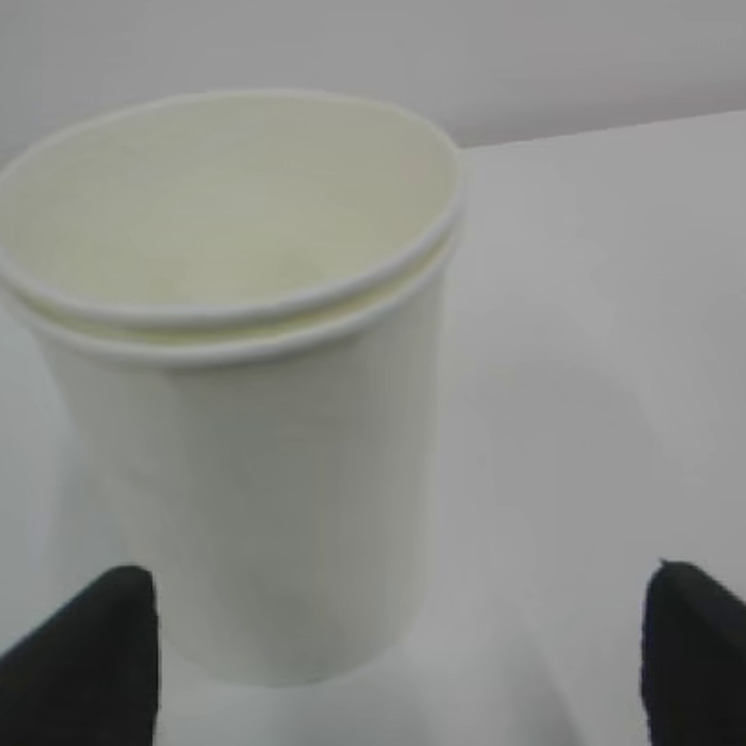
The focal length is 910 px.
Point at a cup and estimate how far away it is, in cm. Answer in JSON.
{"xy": [255, 423], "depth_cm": 12.0}
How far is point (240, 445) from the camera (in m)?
0.122
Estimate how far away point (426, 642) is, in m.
0.170
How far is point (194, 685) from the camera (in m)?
0.166
